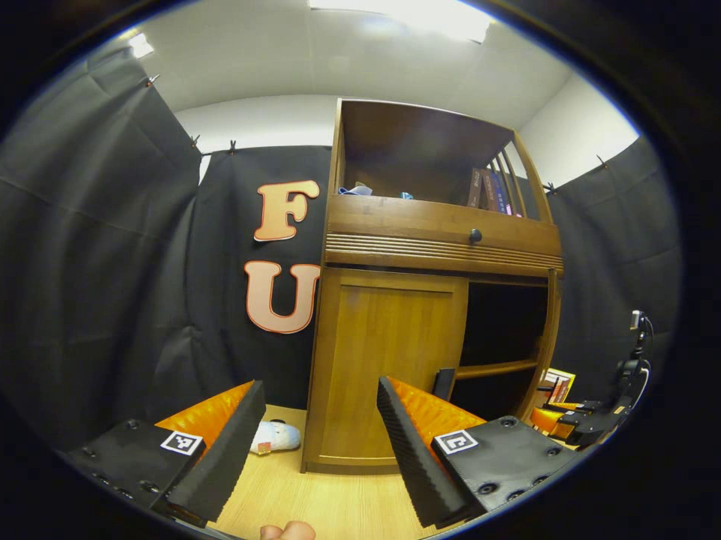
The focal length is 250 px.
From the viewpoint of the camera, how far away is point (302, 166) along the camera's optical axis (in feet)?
3.334

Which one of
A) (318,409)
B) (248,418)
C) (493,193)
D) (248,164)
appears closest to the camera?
(248,418)

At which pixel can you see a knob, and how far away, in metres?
[475,236], 0.419 metres

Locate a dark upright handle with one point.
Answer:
(442, 382)

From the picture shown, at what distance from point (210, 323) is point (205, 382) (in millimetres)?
315

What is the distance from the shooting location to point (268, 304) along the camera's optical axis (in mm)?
892

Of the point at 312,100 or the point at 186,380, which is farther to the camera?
the point at 312,100

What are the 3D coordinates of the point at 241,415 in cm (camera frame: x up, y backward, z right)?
(-8.3, -8.7, -5.5)

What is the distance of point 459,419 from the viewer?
0.085m

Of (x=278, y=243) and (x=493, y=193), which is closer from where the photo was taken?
(x=493, y=193)

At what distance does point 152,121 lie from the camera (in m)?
0.454

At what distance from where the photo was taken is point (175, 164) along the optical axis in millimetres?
723

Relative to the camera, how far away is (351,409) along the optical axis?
1.285 feet

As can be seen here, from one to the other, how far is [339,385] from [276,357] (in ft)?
1.967

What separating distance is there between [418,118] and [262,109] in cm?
144.4

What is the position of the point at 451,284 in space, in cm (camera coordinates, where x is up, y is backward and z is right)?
(-3.0, -43.4, 17.3)

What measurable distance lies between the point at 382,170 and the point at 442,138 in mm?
307

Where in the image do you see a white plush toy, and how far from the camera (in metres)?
[275, 436], 0.471 metres

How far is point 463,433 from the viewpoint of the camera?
68 millimetres

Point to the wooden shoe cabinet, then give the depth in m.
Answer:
(436, 247), 0.425 m

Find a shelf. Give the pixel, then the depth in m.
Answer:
[496,369], 0.442 m

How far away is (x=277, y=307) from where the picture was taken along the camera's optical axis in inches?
35.11
